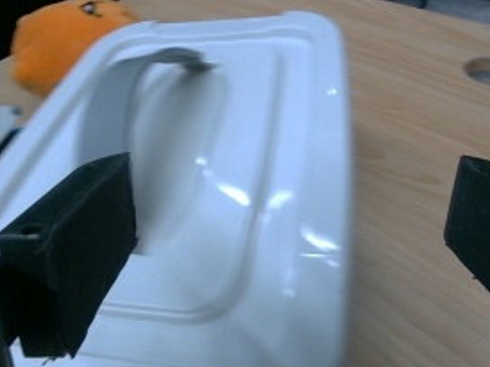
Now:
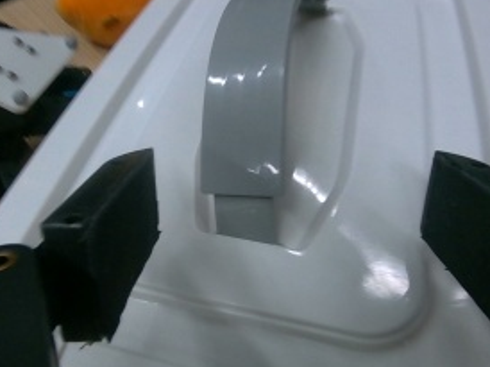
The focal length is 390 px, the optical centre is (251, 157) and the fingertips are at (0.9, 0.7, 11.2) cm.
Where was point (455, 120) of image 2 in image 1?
[294, 144]
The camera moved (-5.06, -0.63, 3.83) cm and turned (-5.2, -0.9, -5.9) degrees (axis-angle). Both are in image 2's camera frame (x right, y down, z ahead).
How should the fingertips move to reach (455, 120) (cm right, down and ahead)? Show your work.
Match in image 1: (294, 144)
Lens distortion: small
Corrected for the turn = (294, 144) rotated by (5.2, 0.9, 5.9) degrees = (303, 113)
Shift in x = 303 - 455 = -152 px
Pixels from centre = 303 - 251 = 52 px
Depth = (focal length × move right - pixels from centre × move ahead) / shift = (390 × (-5.06) - 52 × 3.83) / (-152) = (-1973.4 - 199.16) / (-152) = -2172.56 / (-152) = 14.3 cm
Right of the camera = (x - centre x) × depth / focal length = (455 - 251) × 14.3 / 390 = 7.5 cm
Down from the camera = (y - centre y) × depth / focal length = (120 - 157) × 14.3 / 390 = -1.4 cm
From the fingertips = (right, down, depth) - fingertips = (7.5, -1.4, 14.3) - (0.9, 0.7, 11.2) = (6.6, -2.1, 3.1) cm
Would closing now pinch that exact spot? no
